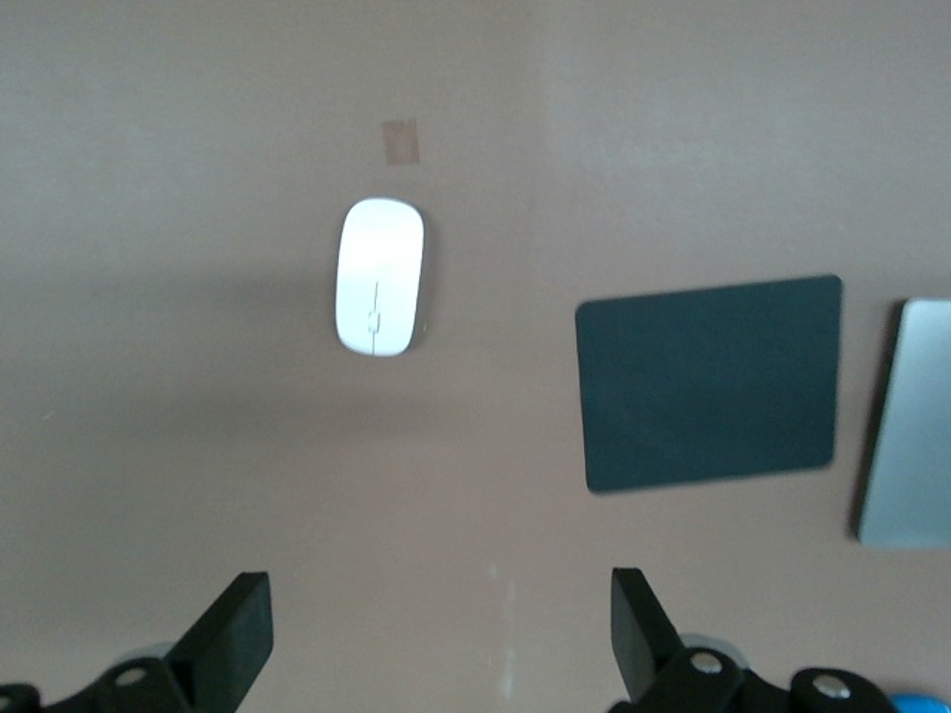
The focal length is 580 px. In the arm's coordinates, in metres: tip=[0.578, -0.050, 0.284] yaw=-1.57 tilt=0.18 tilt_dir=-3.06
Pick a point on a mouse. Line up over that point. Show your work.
Mouse: pixel (379, 278)
Where the gripper would land: (460, 345)
Offset right in the picture ≈ -0.056 m
Offset up in the picture ≈ 0.055 m
Picture right, in the arm's axes = (cos(yaw), sin(yaw)) = (cos(-1.57), sin(-1.57)) = (0.001, -1.000)
Picture up, in the arm's axes = (-sin(yaw), cos(yaw)) = (1.000, 0.001)
Move = offset right × picture right + offset up × picture up = -0.056 × (0.001, -1.000) + 0.055 × (1.000, 0.001) = (0.055, 0.056) m
Goal = tip + move = (0.578, -0.050) + (0.055, 0.056) = (0.633, 0.006) m
Distance to move = √(0.055² + 0.056²) = 0.078 m
Lined up already (within 0.02 m)? 0.078 ≥ 0.02, so no
